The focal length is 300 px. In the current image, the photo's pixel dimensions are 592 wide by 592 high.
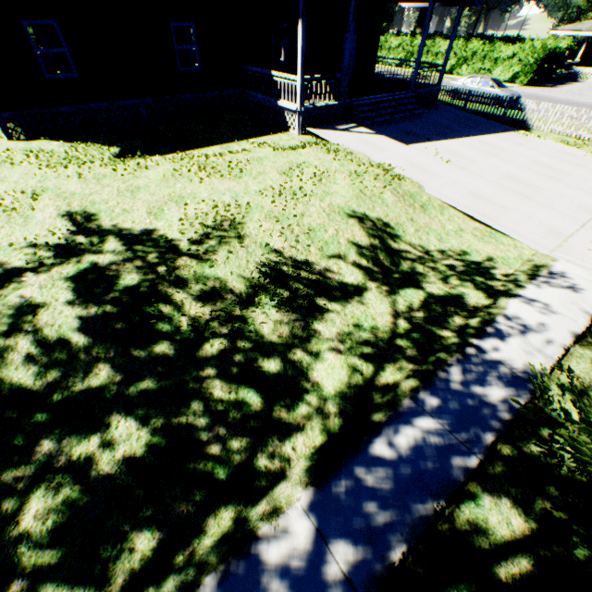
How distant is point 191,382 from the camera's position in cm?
475

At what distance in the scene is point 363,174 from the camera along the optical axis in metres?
9.34

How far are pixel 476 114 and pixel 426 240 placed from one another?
17.0 metres

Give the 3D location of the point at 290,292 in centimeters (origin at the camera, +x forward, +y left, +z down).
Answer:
(608, 10, -7)

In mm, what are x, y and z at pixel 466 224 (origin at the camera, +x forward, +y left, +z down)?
(8719, -5027, -2112)

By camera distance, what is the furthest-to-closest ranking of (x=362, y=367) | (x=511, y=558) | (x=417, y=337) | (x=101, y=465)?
(x=417, y=337), (x=362, y=367), (x=101, y=465), (x=511, y=558)

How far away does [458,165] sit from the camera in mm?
11281

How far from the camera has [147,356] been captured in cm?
497

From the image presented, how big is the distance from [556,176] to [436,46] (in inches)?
1218

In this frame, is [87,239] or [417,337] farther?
[87,239]

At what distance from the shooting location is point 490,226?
8.73 metres

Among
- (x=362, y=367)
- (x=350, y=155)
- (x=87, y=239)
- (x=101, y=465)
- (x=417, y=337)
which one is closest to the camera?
(x=101, y=465)

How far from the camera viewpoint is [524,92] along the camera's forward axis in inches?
1020

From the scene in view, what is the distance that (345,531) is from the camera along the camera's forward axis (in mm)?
3387

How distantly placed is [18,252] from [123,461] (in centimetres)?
521

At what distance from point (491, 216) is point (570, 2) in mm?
108004

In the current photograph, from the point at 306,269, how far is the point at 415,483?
4.29 m

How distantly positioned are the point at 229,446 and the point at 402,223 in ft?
22.3

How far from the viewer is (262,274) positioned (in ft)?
20.6

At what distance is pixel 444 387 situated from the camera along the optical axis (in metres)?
4.75

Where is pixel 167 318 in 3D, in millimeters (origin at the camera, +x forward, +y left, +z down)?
(5426, 2348, 415)

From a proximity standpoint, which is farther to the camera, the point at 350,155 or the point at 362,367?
the point at 350,155
